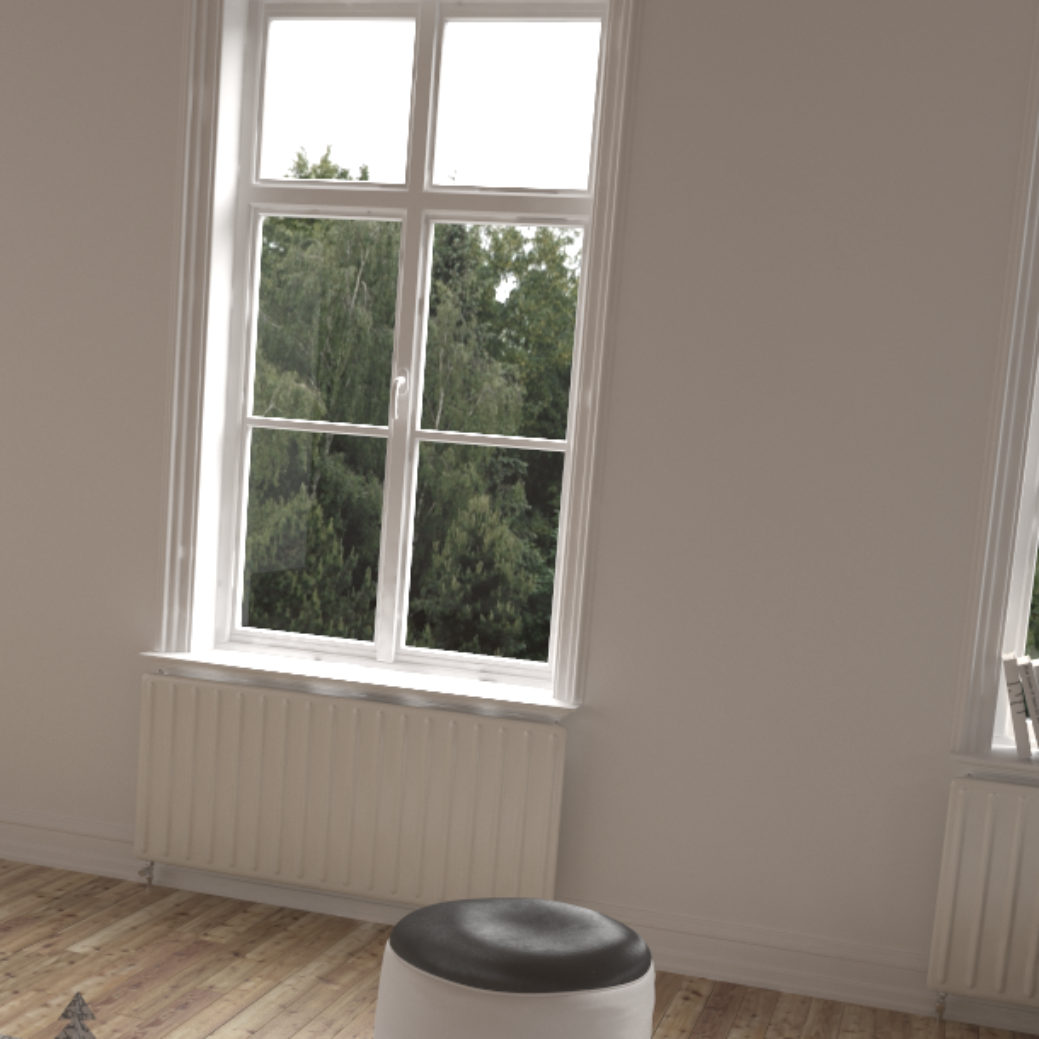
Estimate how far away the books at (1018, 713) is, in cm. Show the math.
Endpoints: (1009, 654), (1026, 760)
Real size ≈ 26.2 cm
Size in the image = √((1026 − 1009)² + (760 − 654)²) = 107 px
Focal length ≈ 1510 px
Depth = focal length × real size ÷ size in the image = 1510 × 26.2 ÷ 107 = 369.7 cm
